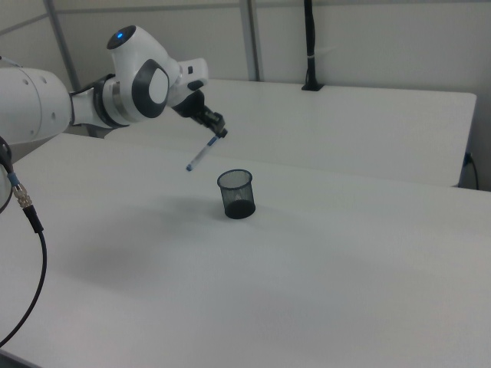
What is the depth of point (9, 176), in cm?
58.4
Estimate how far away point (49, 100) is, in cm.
67.4
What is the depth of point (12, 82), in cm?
63.7
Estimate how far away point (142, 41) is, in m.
0.88
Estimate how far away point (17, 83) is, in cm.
64.2
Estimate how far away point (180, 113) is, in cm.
103.8
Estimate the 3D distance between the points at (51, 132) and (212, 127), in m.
0.46
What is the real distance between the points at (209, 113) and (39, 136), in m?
0.44
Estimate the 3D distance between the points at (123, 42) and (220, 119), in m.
0.28
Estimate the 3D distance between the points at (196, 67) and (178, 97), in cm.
7.3
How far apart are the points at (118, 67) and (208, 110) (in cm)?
24.1
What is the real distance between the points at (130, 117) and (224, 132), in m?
0.30
